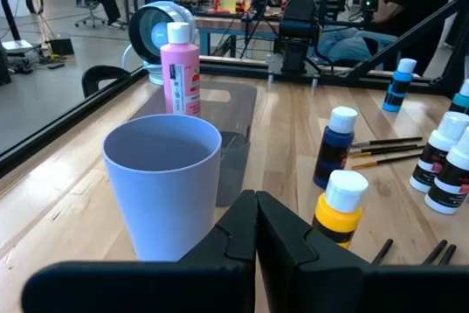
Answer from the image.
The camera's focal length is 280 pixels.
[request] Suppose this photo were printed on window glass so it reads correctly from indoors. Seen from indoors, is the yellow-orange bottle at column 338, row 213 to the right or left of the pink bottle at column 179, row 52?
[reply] right
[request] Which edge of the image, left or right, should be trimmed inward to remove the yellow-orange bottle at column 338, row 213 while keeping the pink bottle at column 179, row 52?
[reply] right
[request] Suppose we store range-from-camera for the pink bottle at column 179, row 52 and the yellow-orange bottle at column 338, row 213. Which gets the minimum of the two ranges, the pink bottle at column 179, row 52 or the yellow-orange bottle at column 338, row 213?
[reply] the yellow-orange bottle
